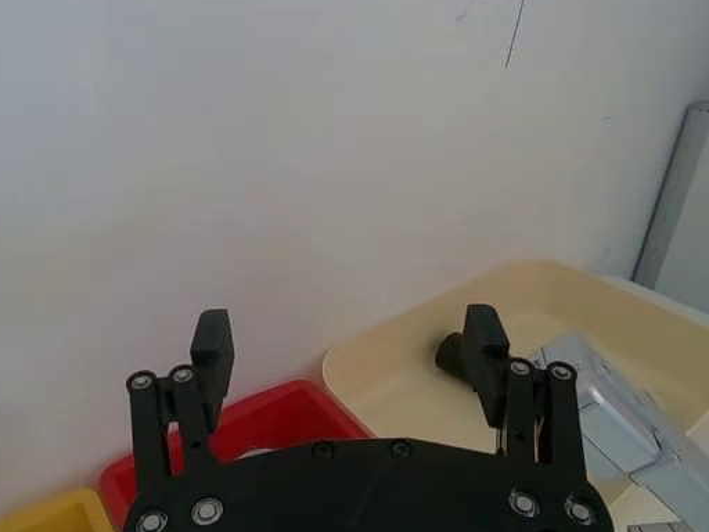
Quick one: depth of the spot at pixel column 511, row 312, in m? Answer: 0.684 m
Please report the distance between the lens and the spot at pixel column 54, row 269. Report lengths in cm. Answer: 31.6 cm
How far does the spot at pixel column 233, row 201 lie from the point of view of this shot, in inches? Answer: 15.0 in
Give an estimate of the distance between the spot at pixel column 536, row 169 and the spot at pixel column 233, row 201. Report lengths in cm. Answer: 39.1 cm
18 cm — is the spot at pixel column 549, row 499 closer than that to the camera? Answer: yes
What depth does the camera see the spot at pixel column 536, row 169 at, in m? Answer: 0.631 m
